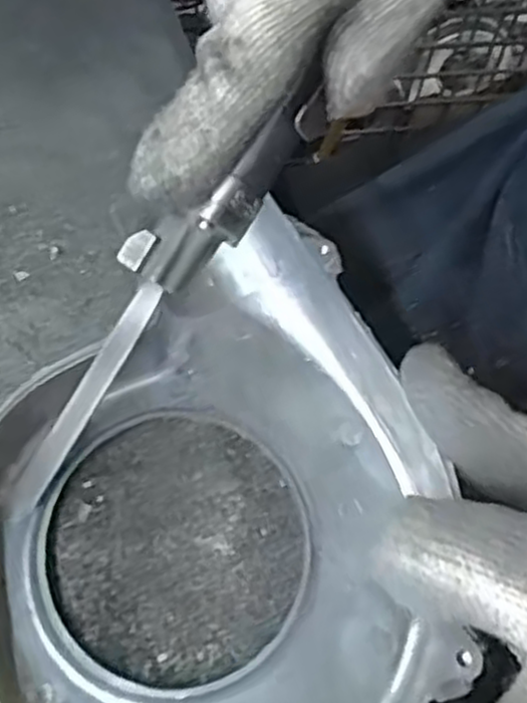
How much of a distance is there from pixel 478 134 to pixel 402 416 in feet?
0.71

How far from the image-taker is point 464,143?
41.6 centimetres

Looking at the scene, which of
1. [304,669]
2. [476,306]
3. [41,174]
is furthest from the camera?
[476,306]

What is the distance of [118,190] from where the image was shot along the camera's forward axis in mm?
330

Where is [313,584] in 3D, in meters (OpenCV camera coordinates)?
(0.015, 0.070, 0.258)

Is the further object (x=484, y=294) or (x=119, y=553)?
(x=484, y=294)

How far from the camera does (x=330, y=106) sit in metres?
0.23

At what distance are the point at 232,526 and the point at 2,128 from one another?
0.711 ft

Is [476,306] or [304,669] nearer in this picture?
[304,669]

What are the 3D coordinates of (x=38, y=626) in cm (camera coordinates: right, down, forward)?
(-6.8, 7.9, 24.4)

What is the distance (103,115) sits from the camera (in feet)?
1.18

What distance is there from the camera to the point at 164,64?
0.38 m

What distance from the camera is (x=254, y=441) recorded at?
0.28 metres

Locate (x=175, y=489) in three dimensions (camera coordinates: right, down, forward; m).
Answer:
(-0.031, 0.044, 0.271)

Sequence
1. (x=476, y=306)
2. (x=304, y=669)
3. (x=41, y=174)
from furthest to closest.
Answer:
(x=476, y=306), (x=41, y=174), (x=304, y=669)

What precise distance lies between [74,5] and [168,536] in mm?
303

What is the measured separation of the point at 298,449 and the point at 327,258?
69mm

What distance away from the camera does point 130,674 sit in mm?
242

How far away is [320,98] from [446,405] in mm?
101

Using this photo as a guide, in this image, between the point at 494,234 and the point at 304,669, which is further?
the point at 494,234

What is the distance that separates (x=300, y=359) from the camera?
296 mm

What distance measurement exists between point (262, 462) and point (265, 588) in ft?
0.13

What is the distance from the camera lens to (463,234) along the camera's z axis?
0.39 m
